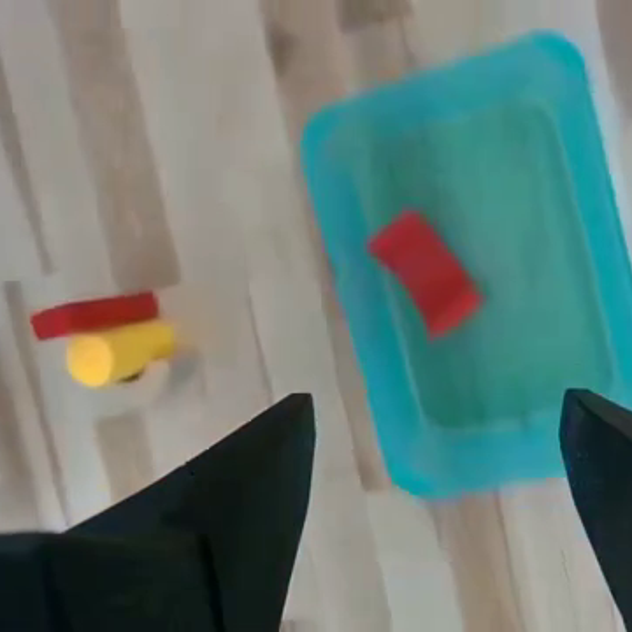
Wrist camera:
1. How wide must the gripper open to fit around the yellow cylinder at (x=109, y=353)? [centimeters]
2.9
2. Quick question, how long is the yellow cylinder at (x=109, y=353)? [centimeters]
6.1
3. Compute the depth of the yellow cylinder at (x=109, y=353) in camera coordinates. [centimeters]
29.5
